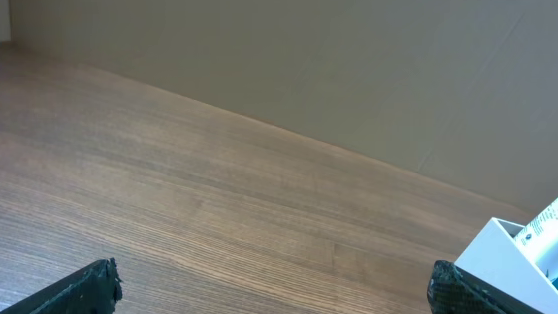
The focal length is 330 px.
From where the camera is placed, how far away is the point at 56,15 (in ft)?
1.902

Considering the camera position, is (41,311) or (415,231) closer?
(41,311)

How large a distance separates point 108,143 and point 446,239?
49.0cm

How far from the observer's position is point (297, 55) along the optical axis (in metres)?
0.574

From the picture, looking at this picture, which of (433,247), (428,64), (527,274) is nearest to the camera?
(527,274)

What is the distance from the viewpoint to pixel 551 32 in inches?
20.38

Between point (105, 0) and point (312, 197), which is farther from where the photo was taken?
point (105, 0)

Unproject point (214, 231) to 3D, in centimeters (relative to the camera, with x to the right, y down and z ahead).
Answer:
(-6.9, 8.0, 34.5)

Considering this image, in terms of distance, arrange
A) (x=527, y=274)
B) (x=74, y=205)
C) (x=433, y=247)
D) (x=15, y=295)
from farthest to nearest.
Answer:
(x=433, y=247)
(x=74, y=205)
(x=527, y=274)
(x=15, y=295)

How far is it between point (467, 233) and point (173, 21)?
601 millimetres

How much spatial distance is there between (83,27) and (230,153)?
0.376 m

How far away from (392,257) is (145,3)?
56.1 centimetres

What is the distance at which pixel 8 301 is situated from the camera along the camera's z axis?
0.224m

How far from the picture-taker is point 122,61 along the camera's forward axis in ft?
1.993

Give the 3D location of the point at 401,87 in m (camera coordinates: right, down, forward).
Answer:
(0.218, -0.124, 0.581)

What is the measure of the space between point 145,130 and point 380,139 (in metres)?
0.422

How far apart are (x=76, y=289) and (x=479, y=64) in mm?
641

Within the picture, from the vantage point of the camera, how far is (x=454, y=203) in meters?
0.582

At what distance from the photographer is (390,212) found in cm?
49.0

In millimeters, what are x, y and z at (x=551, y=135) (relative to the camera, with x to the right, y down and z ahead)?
(497, -39, 593)

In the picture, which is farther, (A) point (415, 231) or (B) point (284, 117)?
(B) point (284, 117)

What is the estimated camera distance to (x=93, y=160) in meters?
0.384

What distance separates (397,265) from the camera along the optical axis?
15.34 inches
